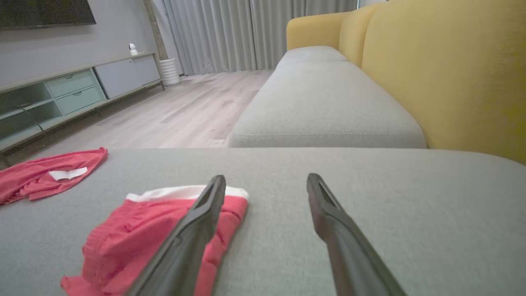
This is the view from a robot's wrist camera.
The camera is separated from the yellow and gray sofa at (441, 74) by 49.6 centimeters.
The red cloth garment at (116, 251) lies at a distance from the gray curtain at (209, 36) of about 402.9 centimeters.
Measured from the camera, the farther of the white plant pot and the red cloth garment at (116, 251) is the white plant pot.
